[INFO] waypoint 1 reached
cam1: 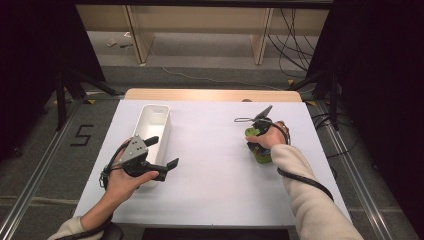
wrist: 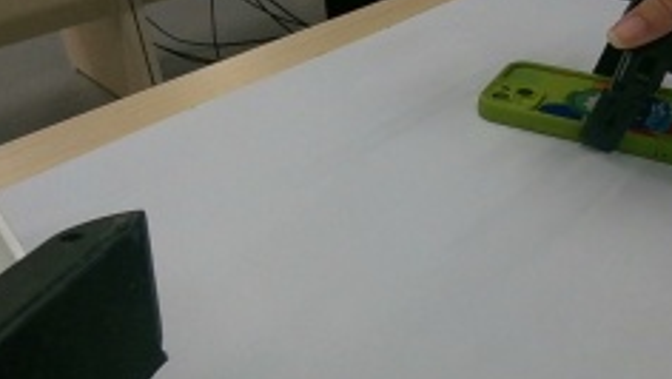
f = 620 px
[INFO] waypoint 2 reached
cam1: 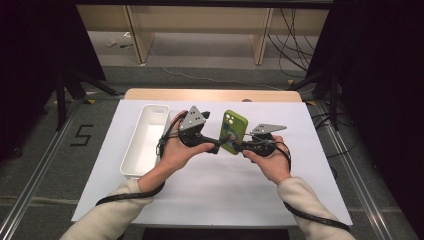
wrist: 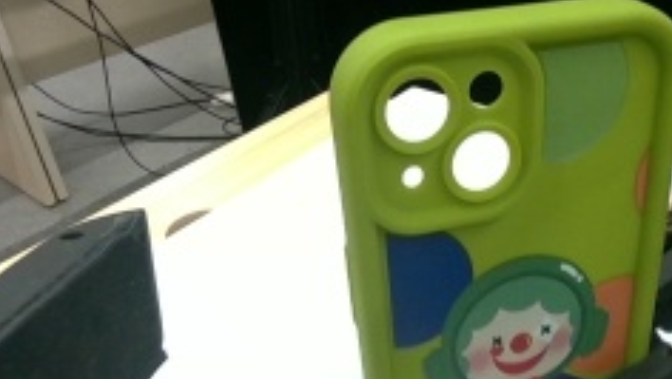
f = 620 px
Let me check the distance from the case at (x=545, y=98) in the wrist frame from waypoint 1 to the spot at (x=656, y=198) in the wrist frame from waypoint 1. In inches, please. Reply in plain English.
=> They're about 4.4 in apart.
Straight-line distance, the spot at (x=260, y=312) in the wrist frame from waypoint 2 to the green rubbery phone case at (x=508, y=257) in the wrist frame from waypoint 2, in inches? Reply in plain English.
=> Around 9.5 in.
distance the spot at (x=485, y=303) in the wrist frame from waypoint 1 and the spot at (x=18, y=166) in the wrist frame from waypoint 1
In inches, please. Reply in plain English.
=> It comes to 13.3 in.
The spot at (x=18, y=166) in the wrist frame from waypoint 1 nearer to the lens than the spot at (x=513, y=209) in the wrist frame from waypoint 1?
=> no
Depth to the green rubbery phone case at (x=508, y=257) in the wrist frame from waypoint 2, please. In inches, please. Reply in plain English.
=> Its depth is about 5.3 in.
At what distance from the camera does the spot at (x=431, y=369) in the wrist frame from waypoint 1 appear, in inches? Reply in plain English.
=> 10.0 in from the camera.
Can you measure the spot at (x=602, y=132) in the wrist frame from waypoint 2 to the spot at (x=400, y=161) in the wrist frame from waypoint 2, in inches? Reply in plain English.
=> My estimate is 1.8 in.
